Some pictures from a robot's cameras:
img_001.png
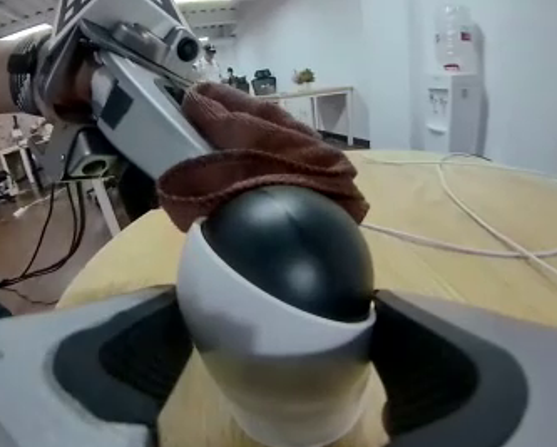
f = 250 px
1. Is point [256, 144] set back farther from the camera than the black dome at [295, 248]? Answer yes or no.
Yes
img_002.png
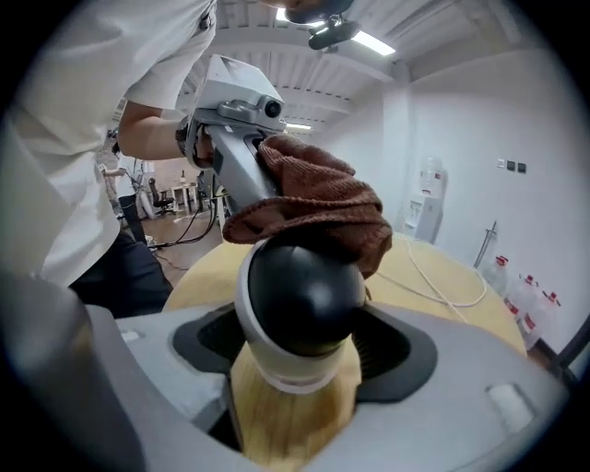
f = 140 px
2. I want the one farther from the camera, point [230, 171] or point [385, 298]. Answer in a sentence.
The farther one is point [385, 298].
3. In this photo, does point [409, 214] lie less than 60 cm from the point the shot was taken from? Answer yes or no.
No
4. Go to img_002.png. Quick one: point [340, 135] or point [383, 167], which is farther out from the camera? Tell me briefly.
Point [340, 135].
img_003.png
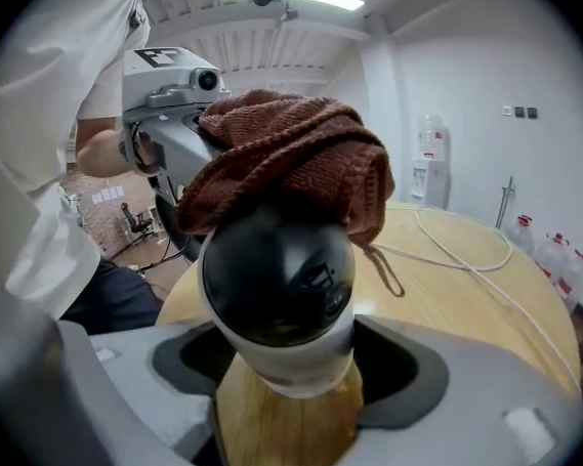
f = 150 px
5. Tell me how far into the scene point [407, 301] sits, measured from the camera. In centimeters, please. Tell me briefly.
Roughly 11.9 cm from the viewpoint.
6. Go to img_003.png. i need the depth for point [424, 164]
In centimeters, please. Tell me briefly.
Around 113.8 cm.
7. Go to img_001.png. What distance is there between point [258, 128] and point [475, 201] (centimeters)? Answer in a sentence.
My estimate is 28.0 cm.
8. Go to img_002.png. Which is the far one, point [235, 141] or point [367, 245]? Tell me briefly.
Point [235, 141].
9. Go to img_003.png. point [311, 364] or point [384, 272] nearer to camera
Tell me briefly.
Point [311, 364], by the look of it.
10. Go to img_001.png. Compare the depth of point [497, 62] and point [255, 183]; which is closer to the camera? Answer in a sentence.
That's point [255, 183].
